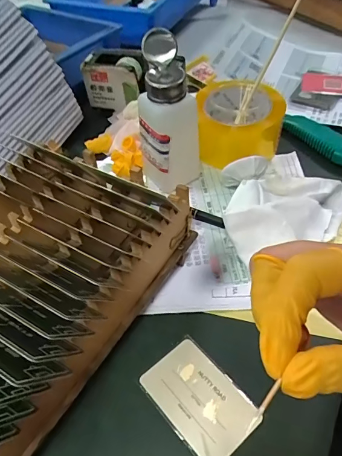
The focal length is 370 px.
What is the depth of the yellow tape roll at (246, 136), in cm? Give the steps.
Edge pixels: (197, 109), (286, 109)
True size ≈ 11.2 cm
Apparent size = 286 − 197 = 89 px
Distance from the camera = focal length × true size / apparent size = 370 × 11.2 / 89 = 46.6 cm
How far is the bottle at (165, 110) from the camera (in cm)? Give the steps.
Edge pixels: (156, 27), (170, 193)
True size ≈ 17.5 cm
Apparent size = √((170 − 156)² + (193 − 27)²) = 167 px
Distance from the camera = focal length × true size / apparent size = 370 × 17.5 / 167 = 38.8 cm
